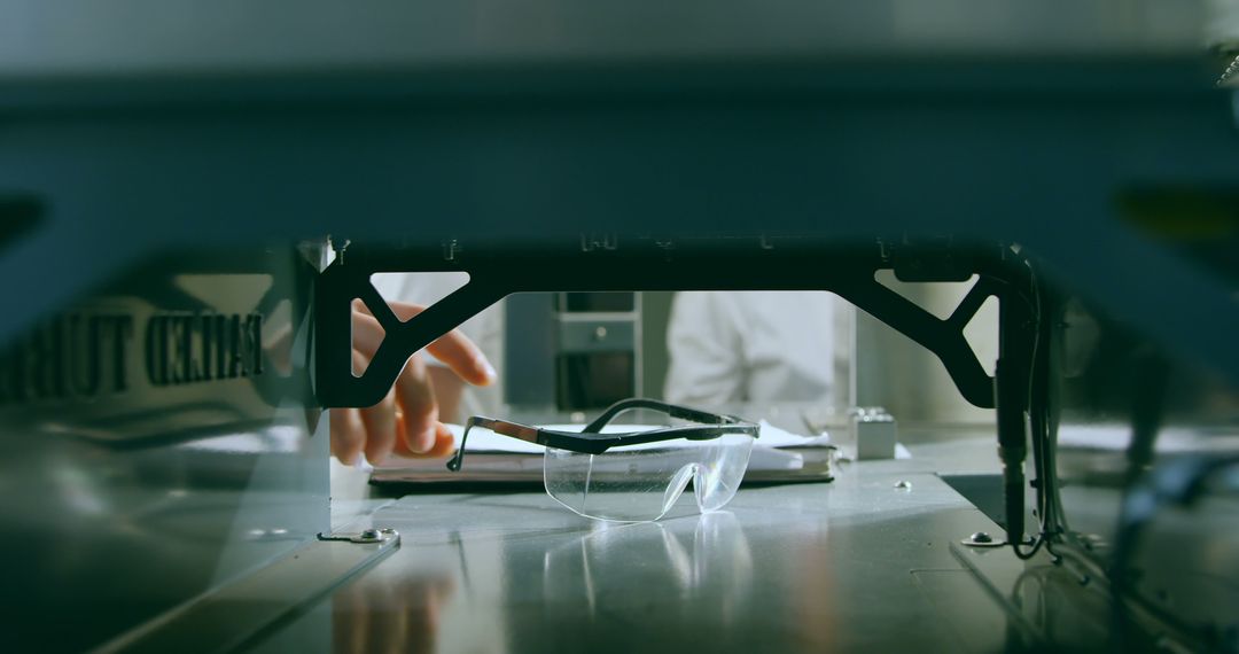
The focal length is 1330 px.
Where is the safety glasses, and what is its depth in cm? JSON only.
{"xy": [636, 461], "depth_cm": 70.9}
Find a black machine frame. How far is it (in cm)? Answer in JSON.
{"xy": [723, 271], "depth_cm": 59.1}
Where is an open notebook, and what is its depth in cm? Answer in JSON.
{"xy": [527, 457], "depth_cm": 80.3}
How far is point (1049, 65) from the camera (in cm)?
37.3
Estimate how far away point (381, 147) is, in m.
0.39
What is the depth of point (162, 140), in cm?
38.9
